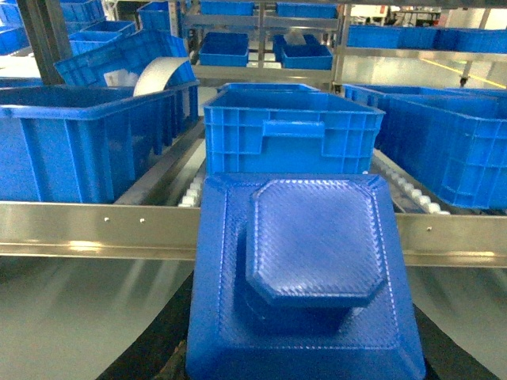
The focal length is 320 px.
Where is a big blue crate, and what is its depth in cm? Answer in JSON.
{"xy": [261, 131], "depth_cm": 54.7}
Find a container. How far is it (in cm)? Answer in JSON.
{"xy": [302, 290], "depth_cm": 5.7}
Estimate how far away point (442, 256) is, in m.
0.56
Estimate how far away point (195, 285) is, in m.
0.06
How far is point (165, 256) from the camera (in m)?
0.55
